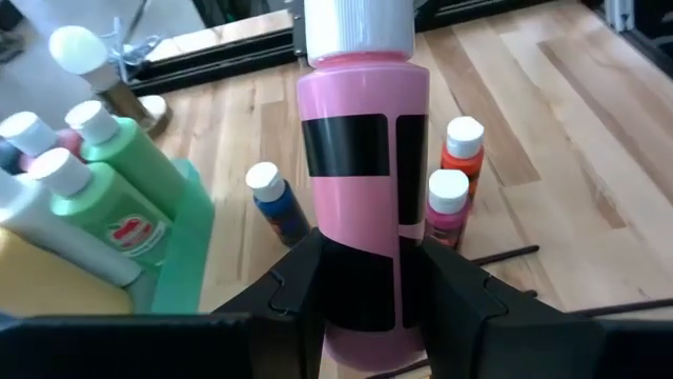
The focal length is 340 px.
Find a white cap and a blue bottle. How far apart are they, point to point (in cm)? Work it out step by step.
White cap: pixel (265, 182), depth ≈ 26.8 cm
Blue bottle: pixel (277, 203), depth ≈ 28.5 cm
Offset in the image plane ≈ 1.8 cm
Depth offset = 28.5 - 26.8 = 1.7 cm
Total distance = sqrt(offset in the image plane^2 + depth offset^2) = sqrt(1.8^2 + 1.7^2) = 2.5 cm
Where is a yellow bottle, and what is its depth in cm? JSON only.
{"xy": [47, 287], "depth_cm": 25.6}
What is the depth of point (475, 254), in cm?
30.3
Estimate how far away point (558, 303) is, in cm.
26.7
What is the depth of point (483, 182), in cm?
34.5
